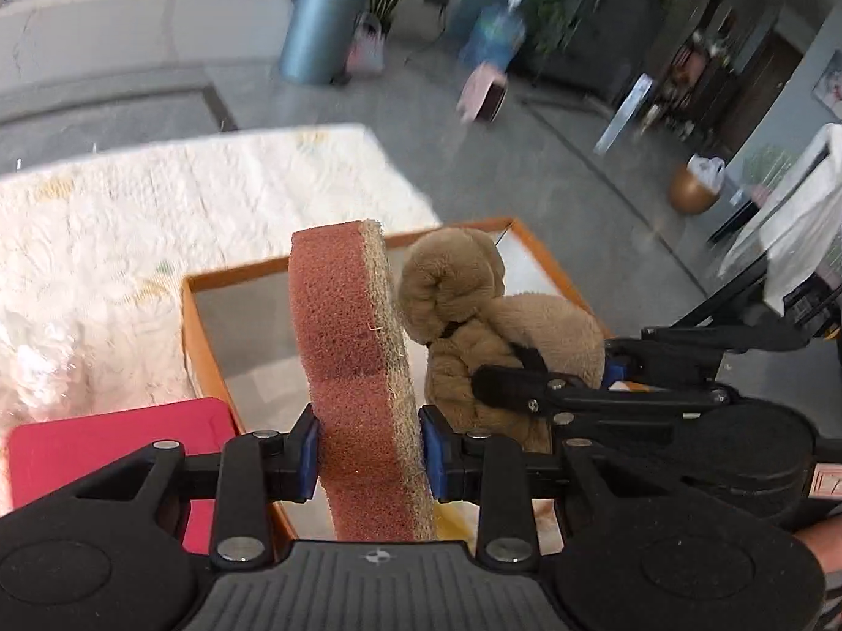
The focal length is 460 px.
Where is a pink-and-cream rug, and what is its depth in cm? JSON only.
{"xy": [69, 242], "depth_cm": 34.9}
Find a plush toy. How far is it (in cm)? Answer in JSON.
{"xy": [488, 321], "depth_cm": 18.3}
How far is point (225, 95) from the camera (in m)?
1.297
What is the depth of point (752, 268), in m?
0.655
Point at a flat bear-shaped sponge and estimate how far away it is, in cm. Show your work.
Position in the image: (354, 352)
Edge pixels: (309, 395), (411, 376)
Size in pixels = sqrt((411 - 309)^2 + (395 - 376)^2) = 104 px
True size ≈ 3.0 cm
Depth = focal length * true size / size in pixels = 460 * 3.0 / 104 = 13.3 cm
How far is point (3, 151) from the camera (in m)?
0.884
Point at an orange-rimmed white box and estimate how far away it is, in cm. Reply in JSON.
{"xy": [198, 321], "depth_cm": 21.8}
